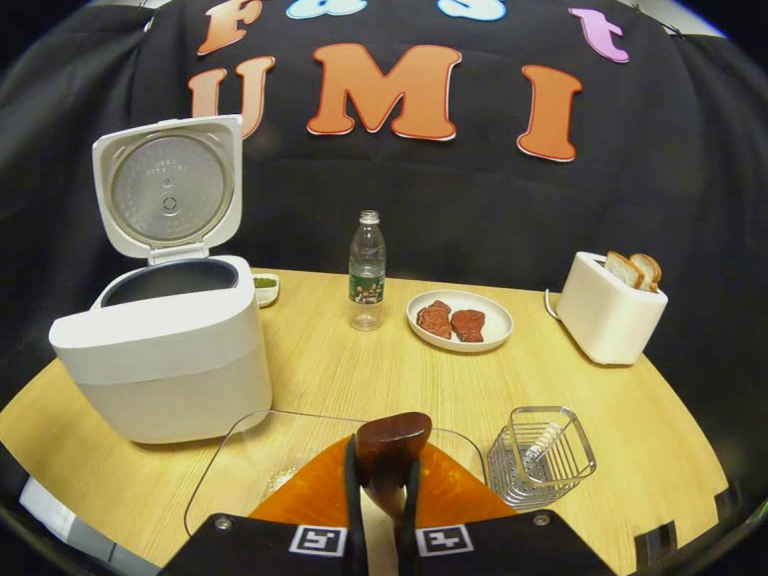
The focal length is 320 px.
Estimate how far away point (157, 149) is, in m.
0.322
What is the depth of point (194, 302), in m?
0.261
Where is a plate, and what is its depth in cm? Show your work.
Location: (497, 326)
Edges: (406, 309), (511, 332)
Size in the image = √((511 - 406)² + (332 - 309)²) = 107 px
Real size ≈ 20.6 cm
Depth = focal length · real size / size in the image = 320 · 20.6 / 107 = 61.6 cm
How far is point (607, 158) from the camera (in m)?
0.608
